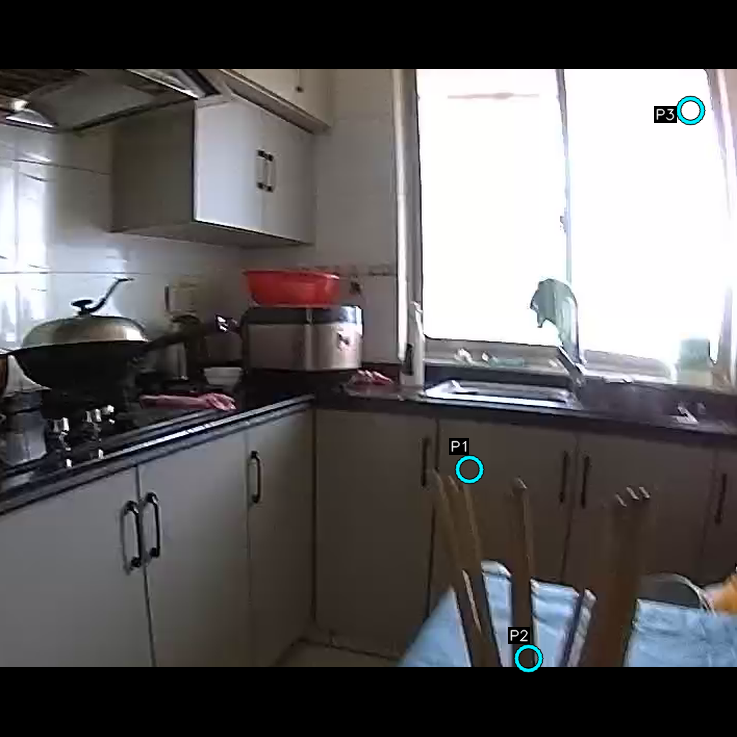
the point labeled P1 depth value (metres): 1.66
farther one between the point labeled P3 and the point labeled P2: point labeled P3
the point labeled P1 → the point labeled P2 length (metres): 1.39
